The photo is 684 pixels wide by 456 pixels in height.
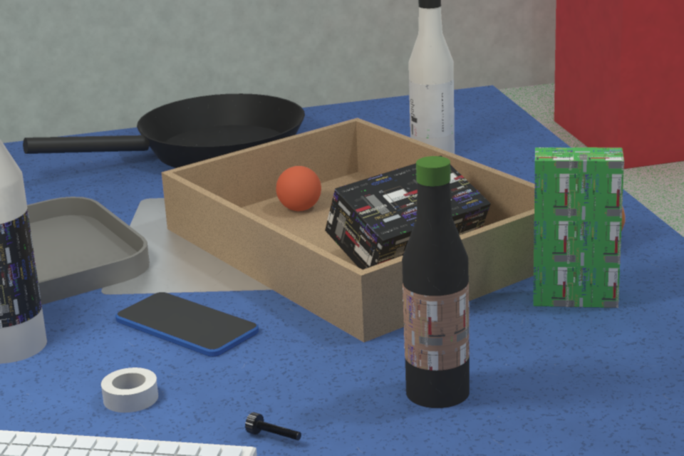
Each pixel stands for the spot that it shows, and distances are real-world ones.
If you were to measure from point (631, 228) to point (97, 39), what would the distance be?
339.1 cm

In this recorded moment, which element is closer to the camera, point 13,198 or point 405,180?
point 13,198

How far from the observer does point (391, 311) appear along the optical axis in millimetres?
1374

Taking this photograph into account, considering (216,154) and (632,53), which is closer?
(216,154)

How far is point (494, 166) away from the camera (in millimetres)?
1816

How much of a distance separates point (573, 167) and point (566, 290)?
138 millimetres

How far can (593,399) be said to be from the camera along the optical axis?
48.84 inches

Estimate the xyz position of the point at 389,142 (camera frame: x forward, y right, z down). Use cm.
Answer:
(173.5, 6.1, -11.1)

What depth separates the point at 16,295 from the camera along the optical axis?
4.386 ft

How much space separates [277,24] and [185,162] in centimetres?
305.2

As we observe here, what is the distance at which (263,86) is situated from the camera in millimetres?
4900

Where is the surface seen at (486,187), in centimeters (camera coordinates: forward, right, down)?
(159.9, 17.3, -4.9)

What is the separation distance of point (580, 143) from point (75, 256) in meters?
3.139

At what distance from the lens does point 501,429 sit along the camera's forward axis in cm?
119.9

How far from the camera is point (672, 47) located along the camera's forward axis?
163.20 inches

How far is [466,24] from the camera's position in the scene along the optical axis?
498.4cm

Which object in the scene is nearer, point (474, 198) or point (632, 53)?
point (474, 198)
